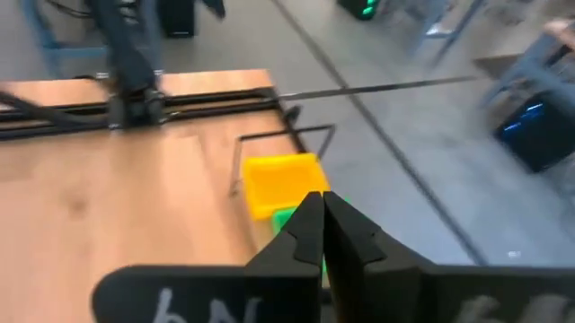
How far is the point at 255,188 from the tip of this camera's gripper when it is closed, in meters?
0.50

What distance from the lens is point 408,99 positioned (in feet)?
8.09

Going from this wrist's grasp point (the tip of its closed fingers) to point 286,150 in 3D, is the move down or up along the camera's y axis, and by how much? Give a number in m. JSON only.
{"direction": "up", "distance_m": 0.048}

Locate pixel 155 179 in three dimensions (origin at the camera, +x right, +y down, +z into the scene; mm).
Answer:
(-285, 41, 633)

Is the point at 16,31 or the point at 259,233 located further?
the point at 16,31

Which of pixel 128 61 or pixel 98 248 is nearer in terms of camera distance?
pixel 98 248

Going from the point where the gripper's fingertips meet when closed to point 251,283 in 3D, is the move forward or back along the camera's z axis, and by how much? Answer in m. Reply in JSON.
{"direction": "back", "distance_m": 0.075}

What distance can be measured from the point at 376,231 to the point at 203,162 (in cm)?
65.5

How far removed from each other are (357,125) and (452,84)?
1.35 metres

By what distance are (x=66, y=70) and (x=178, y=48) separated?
0.77 metres

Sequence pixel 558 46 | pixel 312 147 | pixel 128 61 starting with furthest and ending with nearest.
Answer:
pixel 558 46
pixel 312 147
pixel 128 61

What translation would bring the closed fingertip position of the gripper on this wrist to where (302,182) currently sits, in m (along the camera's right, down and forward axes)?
(0.027, 0.029, 0.533)

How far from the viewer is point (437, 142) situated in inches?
86.51

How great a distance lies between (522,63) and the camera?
2.22 m

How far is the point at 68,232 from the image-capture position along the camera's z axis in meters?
0.53

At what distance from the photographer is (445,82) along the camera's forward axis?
277.4cm

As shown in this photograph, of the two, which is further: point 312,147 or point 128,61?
point 312,147

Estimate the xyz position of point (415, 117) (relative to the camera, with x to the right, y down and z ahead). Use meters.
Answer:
(1.058, -0.358, 2.335)

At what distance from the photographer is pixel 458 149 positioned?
219.9 centimetres

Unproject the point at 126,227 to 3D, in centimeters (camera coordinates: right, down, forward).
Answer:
(-30.8, 12.9, 55.5)

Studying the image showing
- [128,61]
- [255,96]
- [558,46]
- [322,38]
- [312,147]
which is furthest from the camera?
[322,38]

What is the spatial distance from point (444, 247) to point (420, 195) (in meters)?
0.34

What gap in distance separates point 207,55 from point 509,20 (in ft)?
14.06

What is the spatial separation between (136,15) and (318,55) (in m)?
1.52

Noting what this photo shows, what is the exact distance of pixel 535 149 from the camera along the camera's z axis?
82.34 inches

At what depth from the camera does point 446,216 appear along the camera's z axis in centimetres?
177.0

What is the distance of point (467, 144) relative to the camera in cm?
226.0
